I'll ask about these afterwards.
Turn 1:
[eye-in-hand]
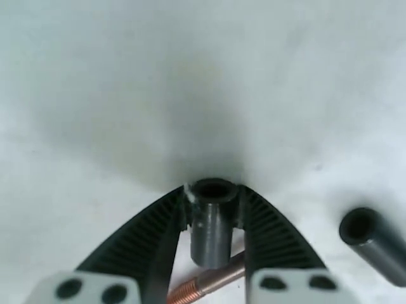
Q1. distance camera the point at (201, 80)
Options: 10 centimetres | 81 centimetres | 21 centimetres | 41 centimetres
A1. 10 centimetres

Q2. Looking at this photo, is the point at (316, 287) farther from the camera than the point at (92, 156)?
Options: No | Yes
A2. No

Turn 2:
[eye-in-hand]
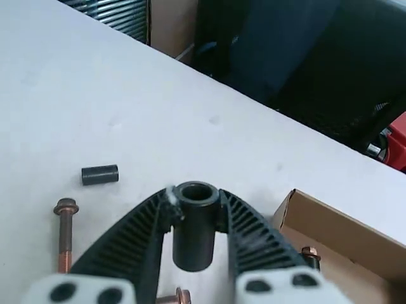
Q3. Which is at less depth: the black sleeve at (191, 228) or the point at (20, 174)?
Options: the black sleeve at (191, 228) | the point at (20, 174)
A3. the black sleeve at (191, 228)

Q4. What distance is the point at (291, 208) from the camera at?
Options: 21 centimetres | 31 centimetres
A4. 31 centimetres

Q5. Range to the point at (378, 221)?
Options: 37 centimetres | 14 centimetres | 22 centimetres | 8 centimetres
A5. 37 centimetres

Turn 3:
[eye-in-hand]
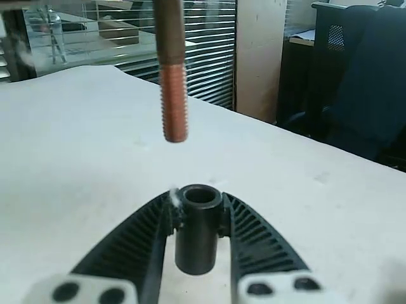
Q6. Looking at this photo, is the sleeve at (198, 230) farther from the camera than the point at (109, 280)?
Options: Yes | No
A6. Yes

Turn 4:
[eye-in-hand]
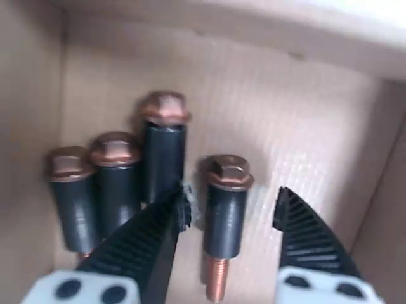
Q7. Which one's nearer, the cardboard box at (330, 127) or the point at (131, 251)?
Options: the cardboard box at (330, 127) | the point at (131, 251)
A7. the point at (131, 251)

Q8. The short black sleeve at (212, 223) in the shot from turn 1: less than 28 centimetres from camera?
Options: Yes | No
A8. Yes

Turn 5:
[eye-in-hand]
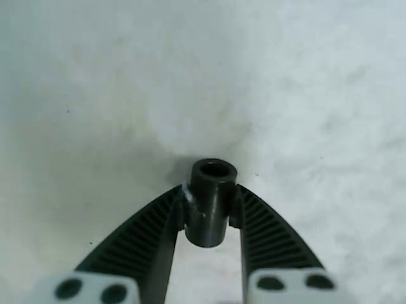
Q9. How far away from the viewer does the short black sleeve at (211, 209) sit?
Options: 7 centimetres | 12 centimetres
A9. 12 centimetres

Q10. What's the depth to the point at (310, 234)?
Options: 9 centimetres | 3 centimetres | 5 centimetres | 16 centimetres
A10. 16 centimetres

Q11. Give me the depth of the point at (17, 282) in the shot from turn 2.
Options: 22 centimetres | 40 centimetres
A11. 22 centimetres

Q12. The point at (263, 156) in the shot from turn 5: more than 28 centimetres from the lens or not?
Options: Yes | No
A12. No

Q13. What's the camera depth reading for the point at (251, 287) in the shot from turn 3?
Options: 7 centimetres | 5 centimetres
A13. 7 centimetres

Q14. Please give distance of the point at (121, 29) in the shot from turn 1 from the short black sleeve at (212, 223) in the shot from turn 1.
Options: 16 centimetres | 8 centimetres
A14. 8 centimetres

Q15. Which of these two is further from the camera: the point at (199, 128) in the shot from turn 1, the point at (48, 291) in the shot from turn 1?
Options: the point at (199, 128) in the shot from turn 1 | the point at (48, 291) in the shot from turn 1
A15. the point at (199, 128) in the shot from turn 1

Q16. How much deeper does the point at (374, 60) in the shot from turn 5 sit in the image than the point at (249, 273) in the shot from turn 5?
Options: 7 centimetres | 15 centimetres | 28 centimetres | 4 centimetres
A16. 4 centimetres

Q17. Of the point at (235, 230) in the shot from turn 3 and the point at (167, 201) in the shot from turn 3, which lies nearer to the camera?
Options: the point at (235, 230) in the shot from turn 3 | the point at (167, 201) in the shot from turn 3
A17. the point at (235, 230) in the shot from turn 3

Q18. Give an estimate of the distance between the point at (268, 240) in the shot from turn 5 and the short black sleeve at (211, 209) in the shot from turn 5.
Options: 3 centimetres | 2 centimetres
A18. 3 centimetres

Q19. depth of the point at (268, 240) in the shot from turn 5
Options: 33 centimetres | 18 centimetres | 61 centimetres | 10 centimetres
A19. 10 centimetres

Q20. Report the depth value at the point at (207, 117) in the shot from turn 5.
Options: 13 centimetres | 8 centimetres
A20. 13 centimetres

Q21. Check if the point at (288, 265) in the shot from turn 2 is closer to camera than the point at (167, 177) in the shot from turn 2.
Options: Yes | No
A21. Yes

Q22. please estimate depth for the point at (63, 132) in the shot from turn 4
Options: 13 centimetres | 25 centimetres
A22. 13 centimetres

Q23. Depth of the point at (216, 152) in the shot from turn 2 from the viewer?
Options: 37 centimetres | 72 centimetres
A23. 37 centimetres

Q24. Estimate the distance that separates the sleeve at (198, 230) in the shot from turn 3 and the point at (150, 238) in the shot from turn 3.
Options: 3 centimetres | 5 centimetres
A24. 3 centimetres

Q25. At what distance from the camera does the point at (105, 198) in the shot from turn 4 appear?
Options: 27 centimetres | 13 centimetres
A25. 13 centimetres

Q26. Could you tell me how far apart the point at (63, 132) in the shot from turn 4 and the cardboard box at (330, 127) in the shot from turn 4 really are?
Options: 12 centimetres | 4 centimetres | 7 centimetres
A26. 12 centimetres

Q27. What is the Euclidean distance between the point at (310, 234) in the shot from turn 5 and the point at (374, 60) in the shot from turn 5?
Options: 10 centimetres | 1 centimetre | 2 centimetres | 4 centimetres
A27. 10 centimetres

